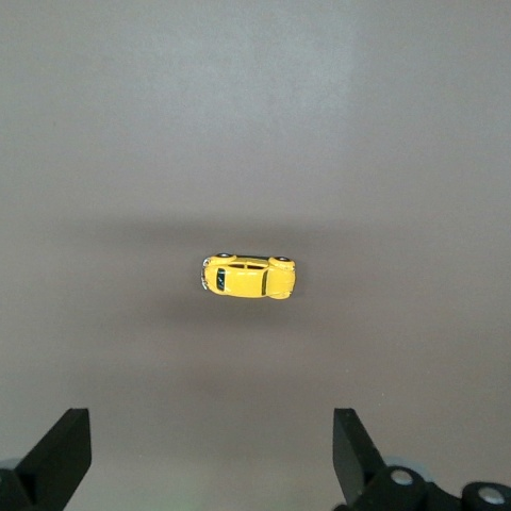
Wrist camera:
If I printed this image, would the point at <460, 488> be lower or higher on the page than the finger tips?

Lower

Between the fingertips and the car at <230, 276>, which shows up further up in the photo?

The car at <230, 276>

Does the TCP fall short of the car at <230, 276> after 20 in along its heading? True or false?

False

